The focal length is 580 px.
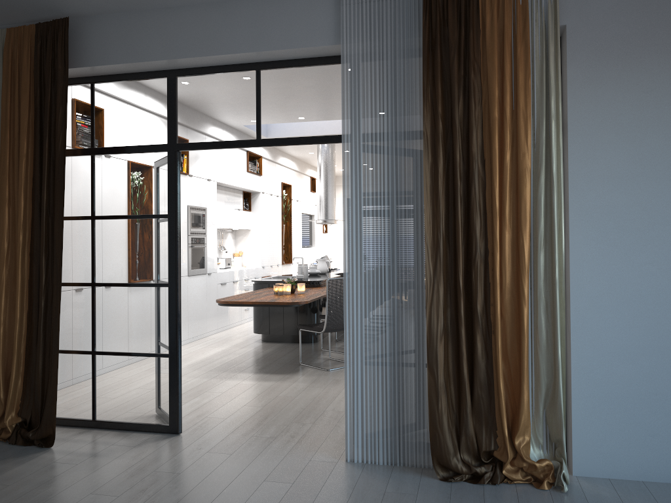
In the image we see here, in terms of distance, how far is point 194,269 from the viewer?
8424 millimetres

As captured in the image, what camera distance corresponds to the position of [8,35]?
436 centimetres

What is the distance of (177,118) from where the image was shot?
431cm

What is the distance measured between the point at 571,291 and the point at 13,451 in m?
3.81

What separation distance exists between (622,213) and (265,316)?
5.54m

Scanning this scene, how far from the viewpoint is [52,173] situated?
4192mm

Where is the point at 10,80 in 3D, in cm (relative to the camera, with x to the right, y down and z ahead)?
(-242, -116, 433)

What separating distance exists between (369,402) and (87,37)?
3274mm

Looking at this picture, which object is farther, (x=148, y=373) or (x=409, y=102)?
(x=148, y=373)

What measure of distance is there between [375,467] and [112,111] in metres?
3.20

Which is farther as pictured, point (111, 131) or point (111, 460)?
point (111, 131)

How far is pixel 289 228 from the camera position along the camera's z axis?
42.5 feet

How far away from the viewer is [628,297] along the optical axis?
340cm

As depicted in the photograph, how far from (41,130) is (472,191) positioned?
310cm

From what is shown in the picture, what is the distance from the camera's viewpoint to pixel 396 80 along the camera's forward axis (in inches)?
145

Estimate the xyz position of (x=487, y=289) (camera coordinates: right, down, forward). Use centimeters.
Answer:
(91, 32, 349)

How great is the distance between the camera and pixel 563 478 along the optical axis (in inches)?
129

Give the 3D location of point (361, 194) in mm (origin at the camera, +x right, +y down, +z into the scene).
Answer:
(166, -270, 3721)

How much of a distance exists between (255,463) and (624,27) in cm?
349

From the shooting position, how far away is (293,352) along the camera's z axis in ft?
24.4

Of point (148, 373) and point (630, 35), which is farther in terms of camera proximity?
point (148, 373)

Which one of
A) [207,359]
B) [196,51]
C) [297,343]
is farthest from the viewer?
[297,343]

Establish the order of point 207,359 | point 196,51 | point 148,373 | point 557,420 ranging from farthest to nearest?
point 207,359, point 148,373, point 196,51, point 557,420
